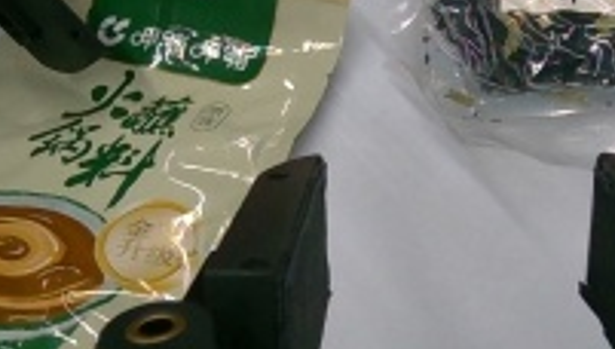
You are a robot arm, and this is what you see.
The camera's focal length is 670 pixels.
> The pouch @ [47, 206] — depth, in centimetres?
About 21.1 cm.
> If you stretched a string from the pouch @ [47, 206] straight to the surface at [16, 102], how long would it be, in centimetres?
Around 6.1 cm.
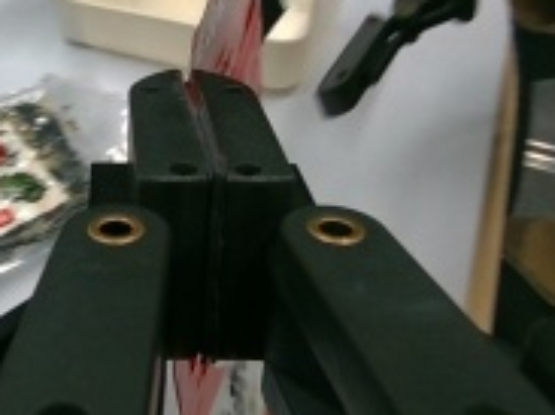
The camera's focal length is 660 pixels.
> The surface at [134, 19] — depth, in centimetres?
About 49.1 cm.
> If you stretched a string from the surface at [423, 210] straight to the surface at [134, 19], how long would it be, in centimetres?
Around 25.1 cm.
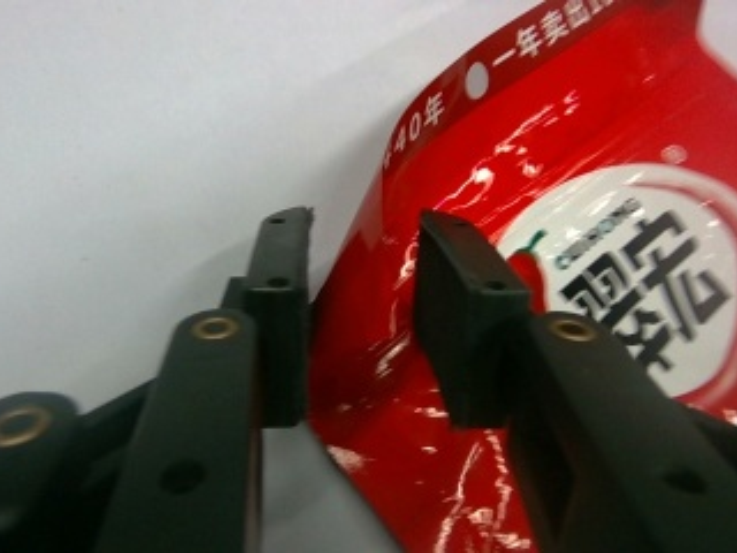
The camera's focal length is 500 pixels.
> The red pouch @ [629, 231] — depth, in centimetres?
About 11.1 cm.
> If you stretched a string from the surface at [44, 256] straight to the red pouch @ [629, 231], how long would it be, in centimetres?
Around 12.7 cm.
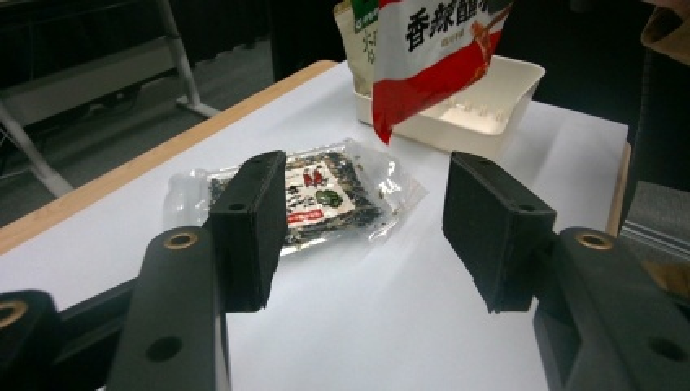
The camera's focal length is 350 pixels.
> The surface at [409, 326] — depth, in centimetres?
About 29.9 cm.
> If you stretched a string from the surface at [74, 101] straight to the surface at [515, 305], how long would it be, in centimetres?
Around 190.1 cm.
